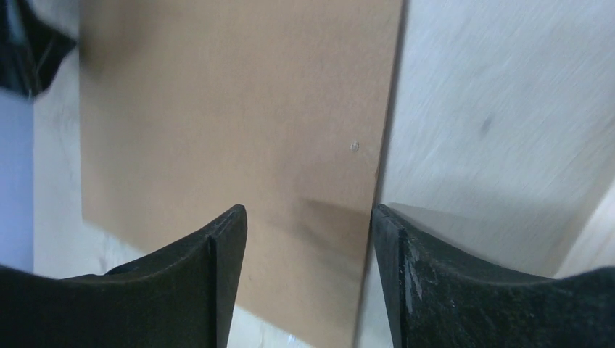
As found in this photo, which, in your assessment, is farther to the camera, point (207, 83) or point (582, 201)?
point (207, 83)

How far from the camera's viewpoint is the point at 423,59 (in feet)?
0.439

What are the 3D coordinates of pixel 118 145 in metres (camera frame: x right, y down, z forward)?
(-0.171, -0.030, 0.274)

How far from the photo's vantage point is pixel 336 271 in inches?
6.61

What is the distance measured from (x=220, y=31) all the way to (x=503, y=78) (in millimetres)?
160

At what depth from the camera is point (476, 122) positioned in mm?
126

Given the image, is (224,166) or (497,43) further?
(224,166)

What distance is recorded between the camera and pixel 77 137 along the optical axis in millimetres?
314

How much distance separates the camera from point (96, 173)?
30.2 centimetres

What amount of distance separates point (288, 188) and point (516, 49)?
0.122m

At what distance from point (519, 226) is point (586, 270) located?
0.98 inches

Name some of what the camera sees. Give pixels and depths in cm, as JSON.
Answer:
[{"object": "brown backing board", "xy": [218, 109], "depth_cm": 20.3}]

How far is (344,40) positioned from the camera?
0.152 m

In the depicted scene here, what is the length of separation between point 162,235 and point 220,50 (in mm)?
151

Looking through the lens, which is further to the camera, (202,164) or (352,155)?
(202,164)

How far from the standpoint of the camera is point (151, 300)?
6.1cm

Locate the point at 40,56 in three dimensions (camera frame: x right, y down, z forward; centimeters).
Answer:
(-21.9, -9.8, 24.9)

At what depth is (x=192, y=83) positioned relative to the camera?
21.4 centimetres
